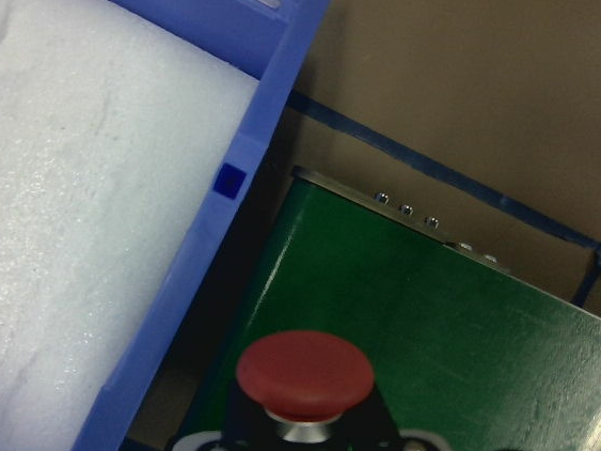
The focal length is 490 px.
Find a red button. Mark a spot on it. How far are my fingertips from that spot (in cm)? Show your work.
Where the fingertips would meet: pixel (300, 411), depth ≈ 16.0 cm
Red button: pixel (305, 375), depth ≈ 14.5 cm
Ahead = object depth − fingertip depth = 14.5 − 16.0 = -1.5 cm
Right of the fingertips ≈ 0.0 cm
Down from the fingertips ≈ -1.6 cm
Distance = √(ahead² + right² + down²) = √((-1.5)² + 0.0² + (-1.6)²) = 2.2 cm
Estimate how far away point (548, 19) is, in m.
0.305
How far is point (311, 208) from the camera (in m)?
0.236
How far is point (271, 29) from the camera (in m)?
0.235
